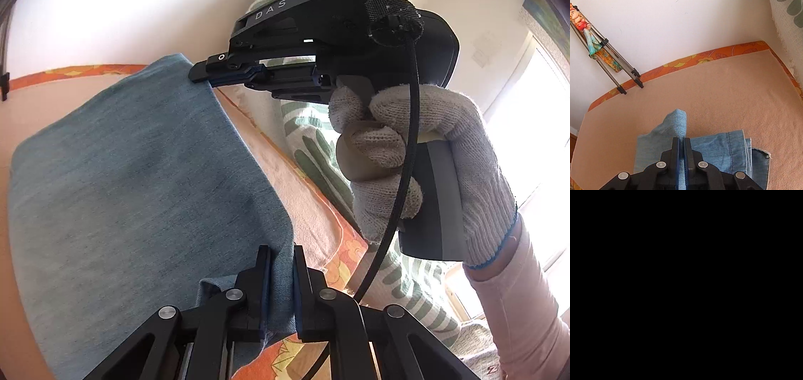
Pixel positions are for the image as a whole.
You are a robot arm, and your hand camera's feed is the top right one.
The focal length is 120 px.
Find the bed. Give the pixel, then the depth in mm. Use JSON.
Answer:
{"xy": [717, 94], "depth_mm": 301}

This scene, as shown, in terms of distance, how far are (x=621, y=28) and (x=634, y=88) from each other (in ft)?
0.85

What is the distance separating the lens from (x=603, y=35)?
0.36 metres

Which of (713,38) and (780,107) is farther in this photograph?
(713,38)

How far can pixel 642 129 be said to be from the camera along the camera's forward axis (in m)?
0.32

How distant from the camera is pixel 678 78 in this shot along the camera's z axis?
399 millimetres

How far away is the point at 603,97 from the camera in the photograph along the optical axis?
24.06 inches

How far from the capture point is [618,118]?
40.4cm

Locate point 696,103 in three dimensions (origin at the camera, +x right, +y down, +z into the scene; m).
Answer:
(0.025, 0.022, 0.307)

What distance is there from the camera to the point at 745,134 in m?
0.21

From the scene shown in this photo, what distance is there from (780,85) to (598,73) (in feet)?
2.53

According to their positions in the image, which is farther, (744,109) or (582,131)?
(582,131)

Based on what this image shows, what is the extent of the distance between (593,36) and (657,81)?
0.998 ft

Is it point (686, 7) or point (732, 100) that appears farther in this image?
point (686, 7)

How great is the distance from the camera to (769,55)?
317 millimetres

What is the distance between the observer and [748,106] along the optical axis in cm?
24.6

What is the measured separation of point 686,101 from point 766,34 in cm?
44.1

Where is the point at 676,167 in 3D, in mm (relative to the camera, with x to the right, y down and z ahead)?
(-7, 52, 77)
